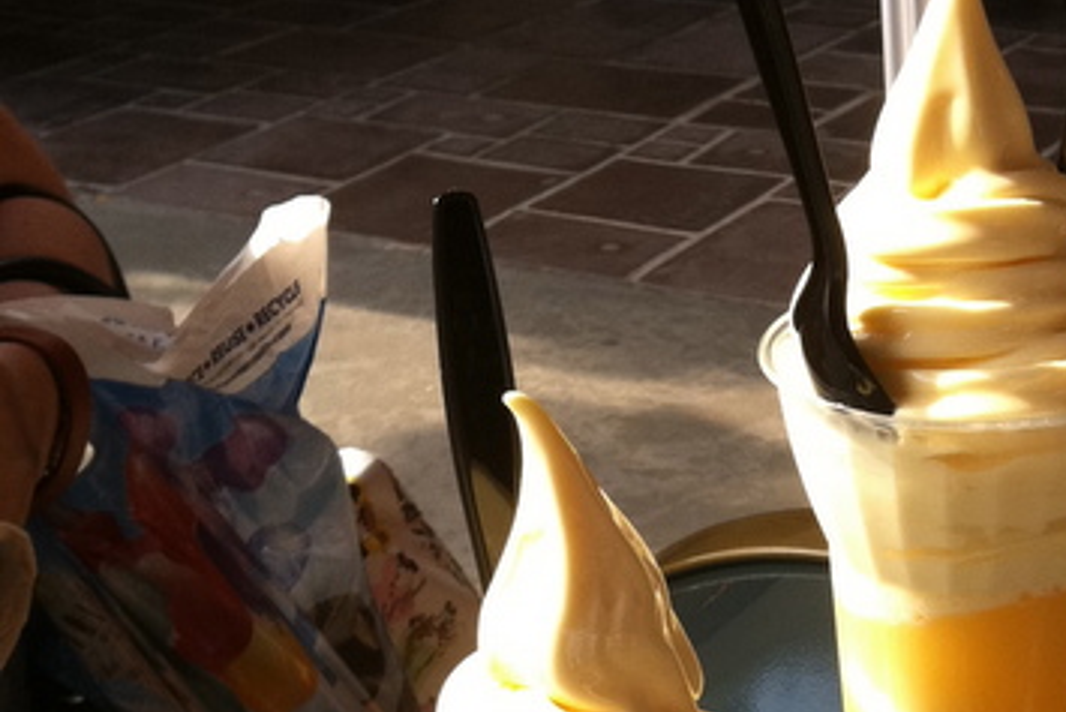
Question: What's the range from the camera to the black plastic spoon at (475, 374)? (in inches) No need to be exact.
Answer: 29

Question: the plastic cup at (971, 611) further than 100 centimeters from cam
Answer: No.

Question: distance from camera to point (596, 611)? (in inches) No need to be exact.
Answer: 27

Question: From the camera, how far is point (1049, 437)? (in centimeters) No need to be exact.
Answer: 73

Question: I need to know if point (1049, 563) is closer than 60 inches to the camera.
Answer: Yes.

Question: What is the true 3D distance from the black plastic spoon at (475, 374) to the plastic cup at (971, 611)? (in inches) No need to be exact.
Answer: 5

